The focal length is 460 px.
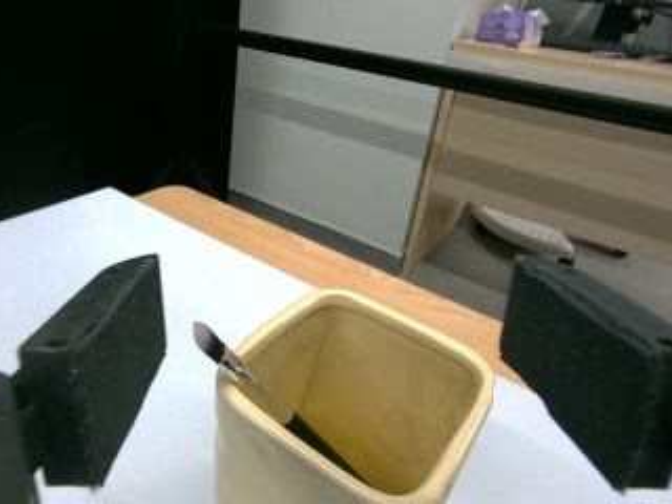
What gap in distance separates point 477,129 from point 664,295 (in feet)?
3.327

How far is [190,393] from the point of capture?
27.4cm

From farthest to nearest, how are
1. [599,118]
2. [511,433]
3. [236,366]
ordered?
[599,118] → [511,433] → [236,366]

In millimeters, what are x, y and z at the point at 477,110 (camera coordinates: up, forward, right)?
(383, 1270, 379)

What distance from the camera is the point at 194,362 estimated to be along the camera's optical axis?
0.975 ft

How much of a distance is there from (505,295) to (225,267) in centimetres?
136.3

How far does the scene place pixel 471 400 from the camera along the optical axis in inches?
6.73

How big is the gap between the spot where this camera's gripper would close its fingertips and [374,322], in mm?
90

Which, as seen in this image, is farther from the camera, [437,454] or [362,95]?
[362,95]

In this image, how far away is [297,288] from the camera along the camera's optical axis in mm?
385

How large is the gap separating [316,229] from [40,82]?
95.3 centimetres

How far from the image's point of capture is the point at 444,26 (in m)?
1.188

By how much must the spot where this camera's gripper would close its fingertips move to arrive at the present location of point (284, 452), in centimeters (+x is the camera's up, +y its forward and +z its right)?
(-5.3, 2.1, -1.3)

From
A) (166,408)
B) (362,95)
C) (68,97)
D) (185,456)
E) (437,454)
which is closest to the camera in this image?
(437,454)

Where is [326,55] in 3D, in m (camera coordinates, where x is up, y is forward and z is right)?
(0.459, 1.065, -0.024)

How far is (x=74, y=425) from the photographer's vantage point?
6.2 cm

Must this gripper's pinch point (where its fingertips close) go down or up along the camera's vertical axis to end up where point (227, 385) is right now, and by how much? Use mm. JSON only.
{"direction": "down", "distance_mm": 37}

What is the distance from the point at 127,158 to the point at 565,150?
47.62 inches

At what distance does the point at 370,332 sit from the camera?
0.202m

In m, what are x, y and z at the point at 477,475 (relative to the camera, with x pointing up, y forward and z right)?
(-0.124, 0.259, 0.078)

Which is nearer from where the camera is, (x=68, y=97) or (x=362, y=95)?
(x=68, y=97)

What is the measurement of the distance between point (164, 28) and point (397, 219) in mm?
888

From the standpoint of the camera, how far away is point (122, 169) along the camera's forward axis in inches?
52.04

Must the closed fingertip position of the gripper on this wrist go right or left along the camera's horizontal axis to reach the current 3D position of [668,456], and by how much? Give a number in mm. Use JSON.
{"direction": "right", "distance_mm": 50}

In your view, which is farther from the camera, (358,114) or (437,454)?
(358,114)

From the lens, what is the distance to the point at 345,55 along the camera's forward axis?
104.2cm

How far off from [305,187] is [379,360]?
1.467 meters
